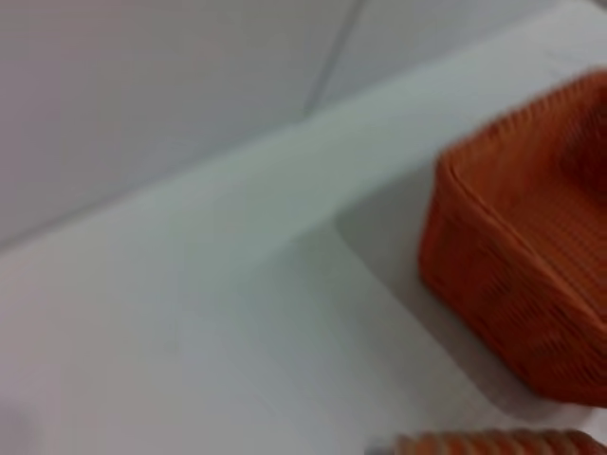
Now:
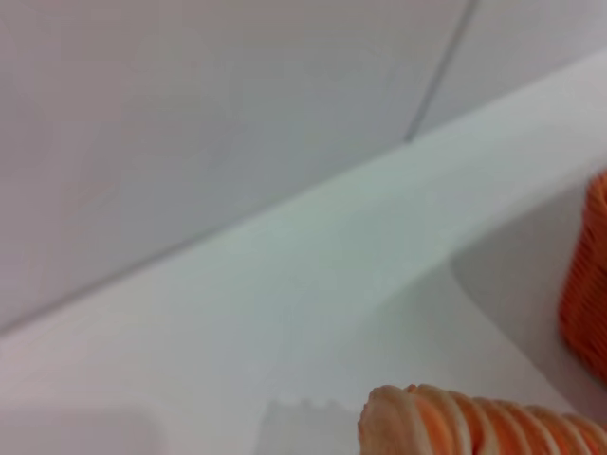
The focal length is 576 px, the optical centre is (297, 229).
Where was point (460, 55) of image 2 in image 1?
[345, 39]
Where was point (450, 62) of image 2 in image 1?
[337, 44]
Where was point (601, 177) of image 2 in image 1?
[448, 147]
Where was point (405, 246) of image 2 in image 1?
[298, 204]
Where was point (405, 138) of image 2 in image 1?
[300, 110]
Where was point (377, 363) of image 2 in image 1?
[273, 300]
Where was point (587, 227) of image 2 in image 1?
[437, 188]
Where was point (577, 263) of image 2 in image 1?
[430, 215]
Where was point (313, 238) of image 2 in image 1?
[219, 196]
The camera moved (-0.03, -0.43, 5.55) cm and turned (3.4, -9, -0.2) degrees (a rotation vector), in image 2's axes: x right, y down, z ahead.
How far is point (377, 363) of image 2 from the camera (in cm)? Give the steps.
In image 1: (273, 300)
Lens distortion: small
Without the rotation = (273, 300) rotated by (-3.4, 9, 0.2) degrees = (364, 336)
Shift in y = 336 - 363 = -27 px
Pixels from centre = 336 - 229 = 107 px
Depth = (focal length × move down - pixels from centre × move ahead) / shift = (576 × (-0.43) - 107 × 5.55) / (-27) = (-247.68 - 593.85) / (-27) = -841.53 / (-27) = 31.2 cm
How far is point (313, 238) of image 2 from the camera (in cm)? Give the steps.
In image 1: (219, 196)
Lens distortion: small
Without the rotation = (219, 196) rotated by (-3.4, 9, 0.2) degrees = (310, 230)
Shift in y = 230 - 238 = -8 px, too small to triangulate
Depth ≈ 34.9 cm
